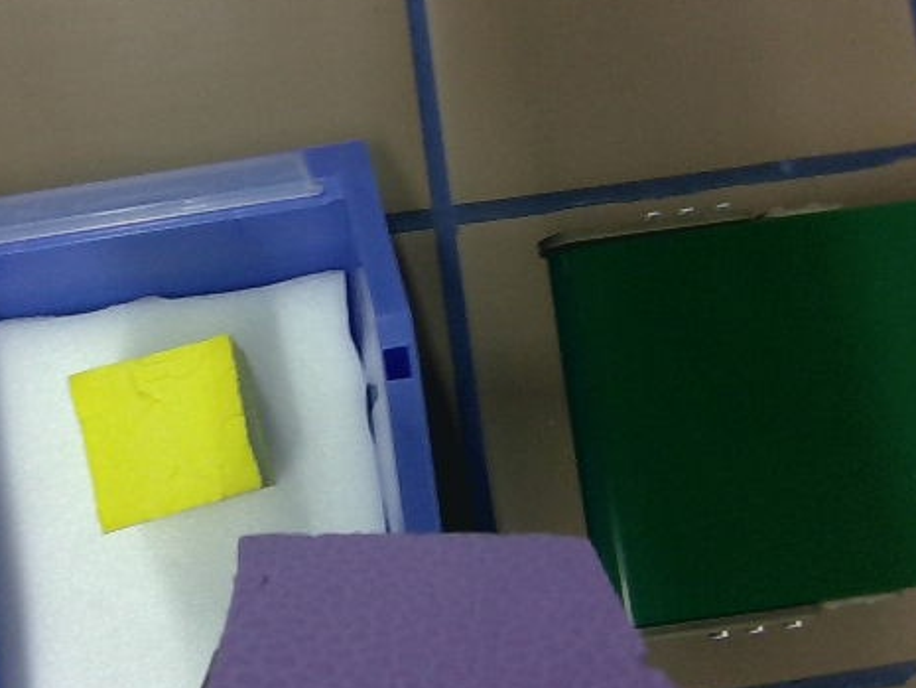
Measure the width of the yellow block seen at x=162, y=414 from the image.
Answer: ~59 millimetres.
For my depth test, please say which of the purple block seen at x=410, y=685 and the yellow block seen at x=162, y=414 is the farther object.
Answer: The yellow block.
